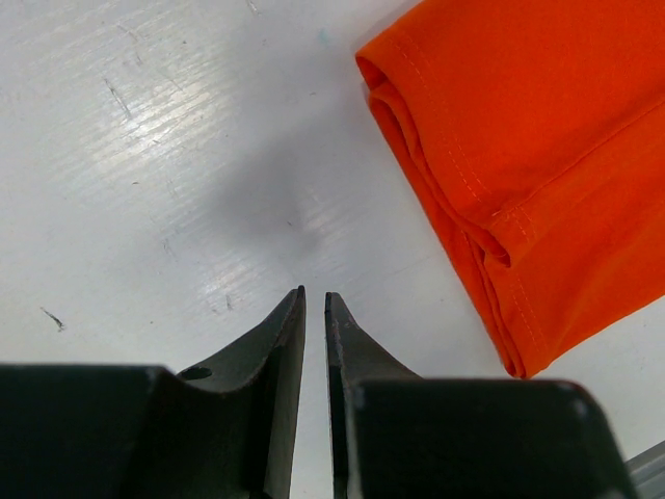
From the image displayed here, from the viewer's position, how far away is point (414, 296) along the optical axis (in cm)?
21.7

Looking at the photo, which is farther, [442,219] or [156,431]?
[442,219]

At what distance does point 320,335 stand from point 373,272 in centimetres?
4.4

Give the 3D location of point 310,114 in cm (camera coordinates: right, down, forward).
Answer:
(-0.9, -5.9, 17.6)

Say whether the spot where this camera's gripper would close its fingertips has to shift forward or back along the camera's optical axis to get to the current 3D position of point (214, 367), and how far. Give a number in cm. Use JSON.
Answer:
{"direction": "back", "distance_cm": 7.0}

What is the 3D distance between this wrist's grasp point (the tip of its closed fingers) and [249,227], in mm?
58

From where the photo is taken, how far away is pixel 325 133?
0.590ft

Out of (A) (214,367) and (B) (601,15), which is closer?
(A) (214,367)

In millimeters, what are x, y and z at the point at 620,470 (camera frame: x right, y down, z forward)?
(21, 16, 30)

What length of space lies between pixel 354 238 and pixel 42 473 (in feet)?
0.574

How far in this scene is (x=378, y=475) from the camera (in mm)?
30

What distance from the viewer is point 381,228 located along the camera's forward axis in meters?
0.200

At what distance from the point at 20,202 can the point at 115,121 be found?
54 millimetres

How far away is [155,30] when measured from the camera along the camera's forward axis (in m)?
0.155

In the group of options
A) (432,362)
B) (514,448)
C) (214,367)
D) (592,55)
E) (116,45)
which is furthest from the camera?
(432,362)

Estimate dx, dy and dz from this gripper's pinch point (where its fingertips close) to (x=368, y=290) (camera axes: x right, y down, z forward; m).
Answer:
(0.025, 0.002, 0.062)

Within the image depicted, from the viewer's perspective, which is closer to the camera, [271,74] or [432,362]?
[271,74]

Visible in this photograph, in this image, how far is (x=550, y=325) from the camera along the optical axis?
0.755 feet

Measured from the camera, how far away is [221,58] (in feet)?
0.533

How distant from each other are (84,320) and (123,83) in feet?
0.358

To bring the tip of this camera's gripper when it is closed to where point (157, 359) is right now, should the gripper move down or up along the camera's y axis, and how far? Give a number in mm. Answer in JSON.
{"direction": "down", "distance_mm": 36}

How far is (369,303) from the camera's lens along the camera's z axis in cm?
21.4

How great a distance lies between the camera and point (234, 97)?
168 millimetres

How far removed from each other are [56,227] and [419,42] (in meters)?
0.171

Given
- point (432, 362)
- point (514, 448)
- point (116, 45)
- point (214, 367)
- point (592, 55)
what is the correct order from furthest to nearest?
point (432, 362), point (592, 55), point (116, 45), point (214, 367), point (514, 448)

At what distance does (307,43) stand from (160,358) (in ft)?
0.535

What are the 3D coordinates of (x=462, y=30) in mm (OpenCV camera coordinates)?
(54, -91, 165)
